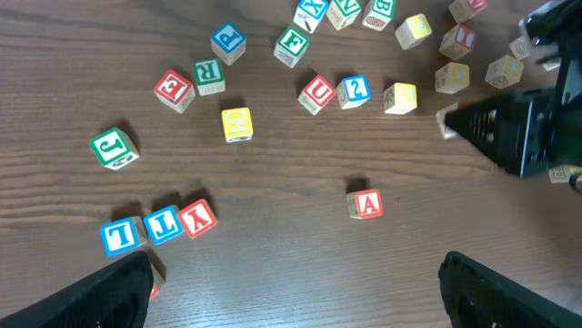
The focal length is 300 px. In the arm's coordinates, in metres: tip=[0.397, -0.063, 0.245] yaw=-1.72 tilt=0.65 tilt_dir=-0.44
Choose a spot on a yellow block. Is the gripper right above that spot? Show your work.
Yellow block: at (416, 22)
Spot straight below the gripper: (244, 228)
Error right in the picture ≈ 0.213 m
Error up in the picture ≈ 0.265 m
Picture right, in the arm's axes = (cos(yaw), sin(yaw)) = (cos(-1.72), sin(-1.72)) = (-0.149, -0.989)
Picture up, in the arm's axes = (-sin(yaw), cos(yaw)) = (0.989, -0.149)
Move = error right × picture right + error up × picture up = 0.213 × (-0.149, -0.989) + 0.265 × (0.989, -0.149) = (0.230, -0.250) m
Goal = tip + move = (0.397, -0.063) + (0.230, -0.250) = (0.627, -0.313) m
Distance to move = √(0.230² + (-0.250)²) = 0.340 m
Lined up (within 0.02 m)? 0.340 ≥ 0.02, so no
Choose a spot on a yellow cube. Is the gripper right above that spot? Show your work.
Yellow cube: at (237, 122)
Spot straight below the gripper: (244, 228)
Error right in the picture ≈ -0.013 m
Error up in the picture ≈ 0.114 m
Picture right, in the arm's axes = (cos(yaw), sin(yaw)) = (cos(-1.72), sin(-1.72)) = (-0.149, -0.989)
Picture up, in the arm's axes = (-sin(yaw), cos(yaw)) = (0.989, -0.149)
Move = error right × picture right + error up × picture up = -0.013 × (-0.149, -0.989) + 0.114 × (0.989, -0.149) = (0.115, -0.004) m
Goal = tip + move = (0.397, -0.063) + (0.115, -0.004) = (0.512, -0.067) m
Distance to move = √(0.115² + (-0.004)²) = 0.115 m
Lined up (within 0.02 m)? 0.115 ≥ 0.02, so no
